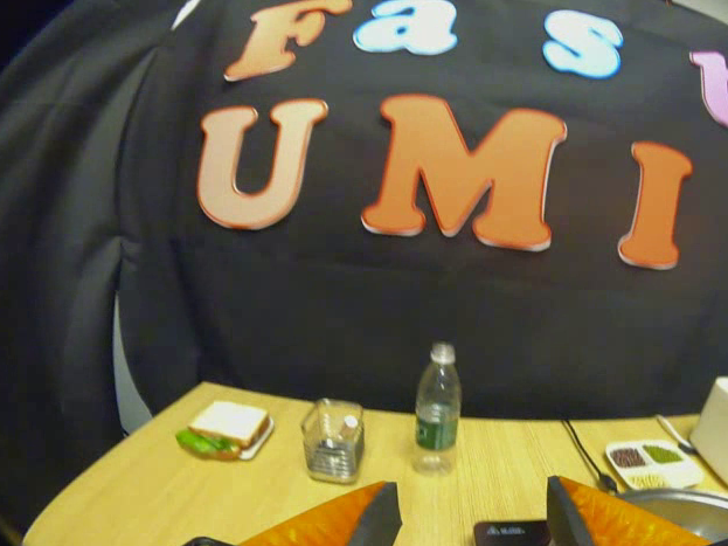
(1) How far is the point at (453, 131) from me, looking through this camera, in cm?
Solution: 68 centimetres
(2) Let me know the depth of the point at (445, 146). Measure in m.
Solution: 0.68 metres
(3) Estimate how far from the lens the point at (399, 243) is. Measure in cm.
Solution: 74 centimetres
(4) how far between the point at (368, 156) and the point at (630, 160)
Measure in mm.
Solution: 525 millimetres
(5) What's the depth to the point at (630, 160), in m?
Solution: 0.57 metres
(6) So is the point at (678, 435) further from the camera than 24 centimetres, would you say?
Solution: Yes
